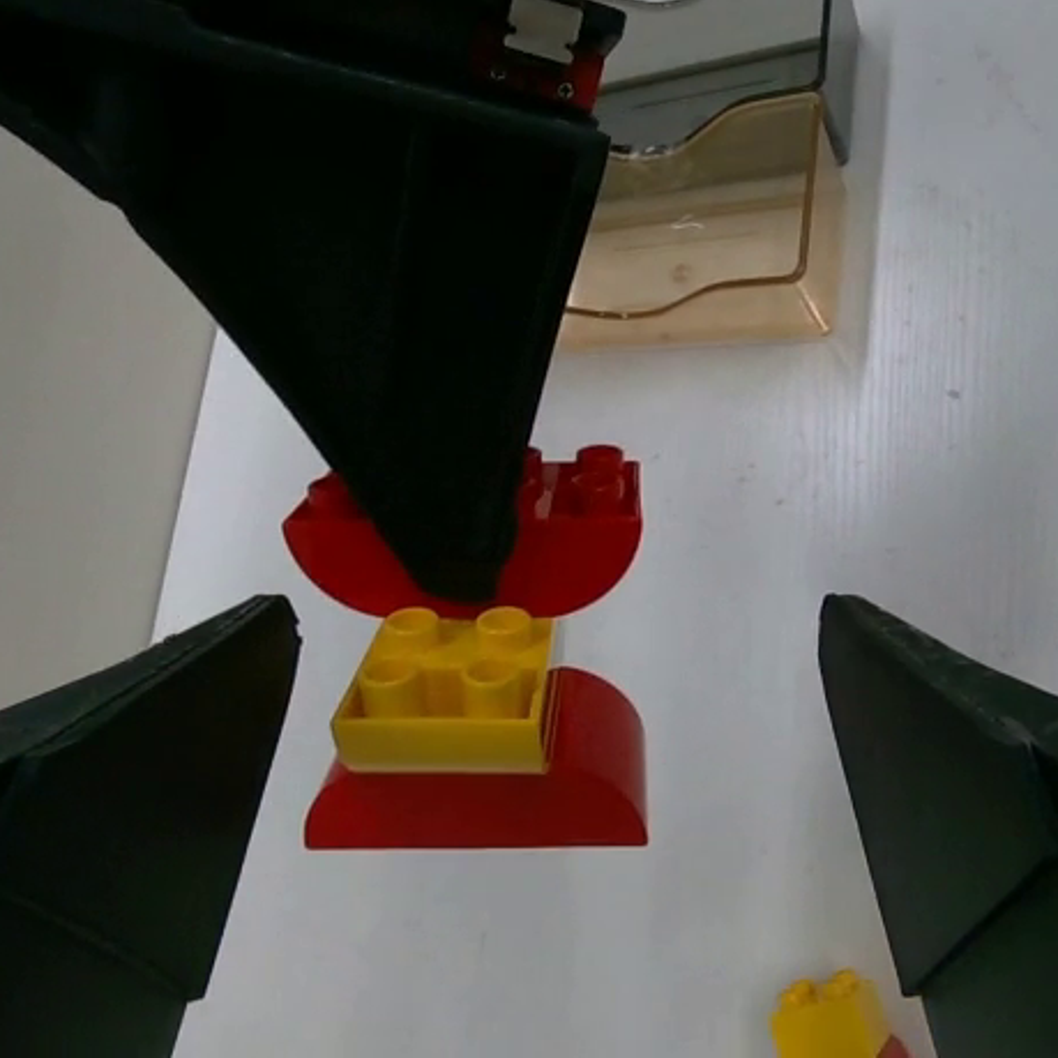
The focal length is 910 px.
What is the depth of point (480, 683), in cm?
13.9
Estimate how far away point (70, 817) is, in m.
0.09
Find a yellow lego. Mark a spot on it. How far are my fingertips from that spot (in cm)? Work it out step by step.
Where the fingertips would meet: pixel (549, 616), depth ≈ 14.9 cm
Yellow lego: pixel (847, 1017), depth ≈ 29.6 cm
Ahead = object depth - fingertip depth = 29.6 - 14.9 = 14.7 cm
Right of the fingertips ≈ 9.2 cm
Down from the fingertips ≈ 14.9 cm
Straight-line distance = √(ahead² + right² + down²) = √(14.7² + 9.2² + 14.9²) = 22.9 cm
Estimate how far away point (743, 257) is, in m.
0.42
